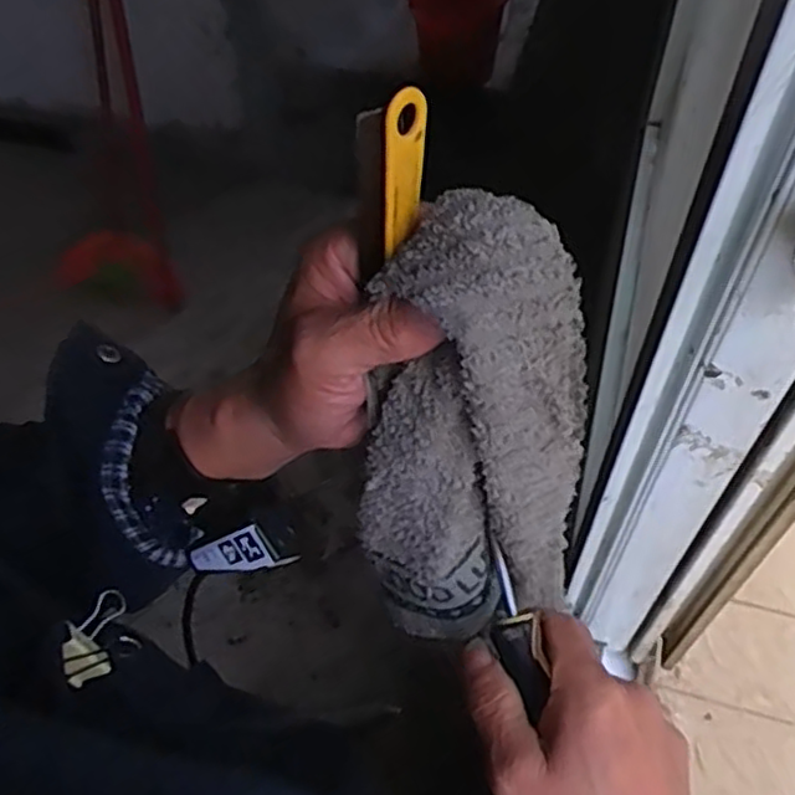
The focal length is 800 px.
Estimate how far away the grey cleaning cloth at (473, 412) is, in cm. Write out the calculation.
Opposite edges: (481, 190), (467, 639)
Actual size ≈ 19.7 cm
Size in the image = sqrt((481 - 467)^2 + (639 - 190)^2) = 449 px
Depth = focal length * actual size / size in the image = 800 * 19.7 / 449 = 35.1 cm
